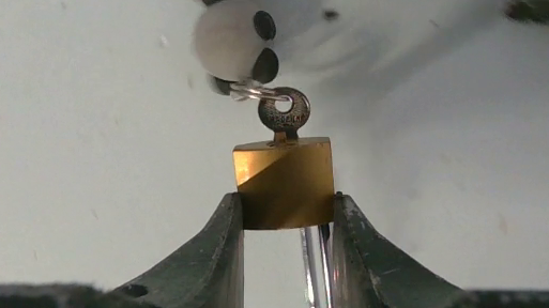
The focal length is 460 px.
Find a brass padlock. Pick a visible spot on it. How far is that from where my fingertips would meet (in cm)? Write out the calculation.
Where the fingertips would meet: pixel (292, 202), depth ≈ 14.9 cm
Brass padlock: pixel (281, 166), depth ≈ 13.5 cm
Forward = object depth - fingertip depth = 13.5 - 14.9 = -1.4 cm
Right of the fingertips ≈ -0.3 cm
Down from the fingertips ≈ -1.2 cm
Total distance = sqrt(forward^2 + right^2 + down^2) = sqrt((-1.4)^2 + (-0.3)^2 + (-1.2)^2) = 1.9 cm
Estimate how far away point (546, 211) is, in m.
0.180
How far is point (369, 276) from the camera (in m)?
0.080
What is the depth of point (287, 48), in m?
0.166
